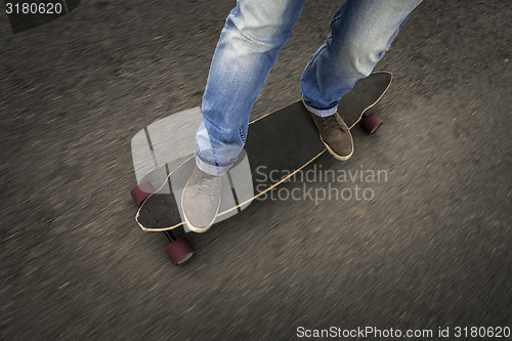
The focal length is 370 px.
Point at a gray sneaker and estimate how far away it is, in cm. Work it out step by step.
Location: (201, 200)
Edges: (197, 231), (204, 172)
Size in pixels = √((204 − 197)² + (231 − 172)²) = 59 px
Real size ≈ 17.0 cm
Distance = focal length × real size / size in pixels = 370 × 17.0 / 59 = 106.6 cm
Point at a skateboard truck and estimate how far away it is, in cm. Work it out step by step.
Location: (175, 243)
Edges: (136, 184), (185, 261)
Size in pixels = √((185 − 136)² + (261 − 184)²) = 91 px
Real size ≈ 26.4 cm
Distance = focal length × real size / size in pixels = 370 × 26.4 / 91 = 107.3 cm
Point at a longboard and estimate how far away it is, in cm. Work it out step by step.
Location: (255, 162)
Edges: (138, 223), (390, 82)
Size in pixels = √((390 − 138)² + (223 − 82)²) = 289 px
Real size ≈ 92.9 cm
Distance = focal length × real size / size in pixels = 370 × 92.9 / 289 = 118.9 cm
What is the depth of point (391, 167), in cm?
134.4
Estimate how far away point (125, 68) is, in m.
1.378
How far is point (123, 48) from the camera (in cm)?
141.5
